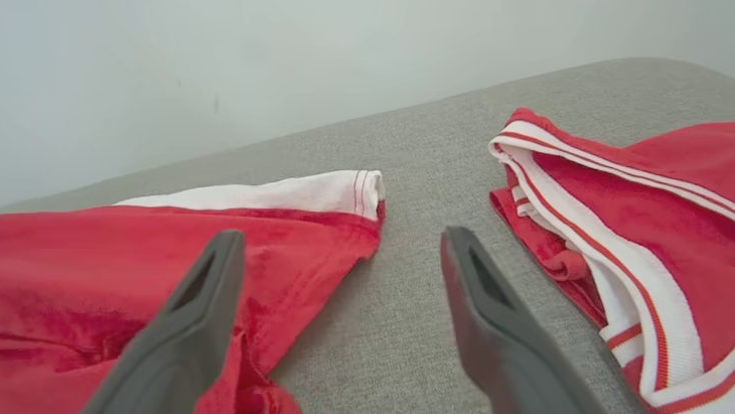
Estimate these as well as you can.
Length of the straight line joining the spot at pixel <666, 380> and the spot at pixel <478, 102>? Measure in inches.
12.5
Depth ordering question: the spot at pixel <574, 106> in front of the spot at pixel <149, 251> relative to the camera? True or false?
False.
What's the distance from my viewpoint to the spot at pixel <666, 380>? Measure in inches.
6.3
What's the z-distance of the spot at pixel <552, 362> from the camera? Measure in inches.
2.8
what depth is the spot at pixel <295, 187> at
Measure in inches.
11.7
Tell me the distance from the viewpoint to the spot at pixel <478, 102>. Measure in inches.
17.3
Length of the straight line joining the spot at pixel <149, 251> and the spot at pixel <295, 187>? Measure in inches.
3.5
